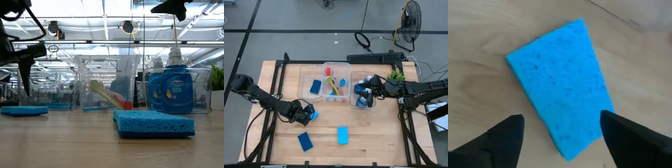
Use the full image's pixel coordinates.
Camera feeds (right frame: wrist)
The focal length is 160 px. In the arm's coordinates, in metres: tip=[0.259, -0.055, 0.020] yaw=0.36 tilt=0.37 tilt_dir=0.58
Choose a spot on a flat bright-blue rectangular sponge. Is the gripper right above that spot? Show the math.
Flat bright-blue rectangular sponge: at (560, 84)
Going straight down, the gripper lands at: (551, 107)
Gap right in the picture ≈ 0.008 m
Gap up in the picture ≈ 0.018 m
Picture right, in the arm's axes = (cos(yaw), sin(yaw)) = (cos(0.36), sin(0.36)) = (0.936, 0.352)
Picture up, in the arm's axes = (-sin(yaw), cos(yaw)) = (-0.352, 0.936)
Move = gap right * picture right + gap up * picture up = 0.008 * (0.936, 0.352) + 0.018 * (-0.352, 0.936) = (0.001, 0.020) m
Goal = tip + move = (0.259, -0.055) + (0.001, 0.020) = (0.260, -0.035) m
Distance to move = sqrt(0.001^2 + 0.020^2) = 0.02002 m
Lined up (within 0.02 m)? 0.02002 >= 0.02, so no
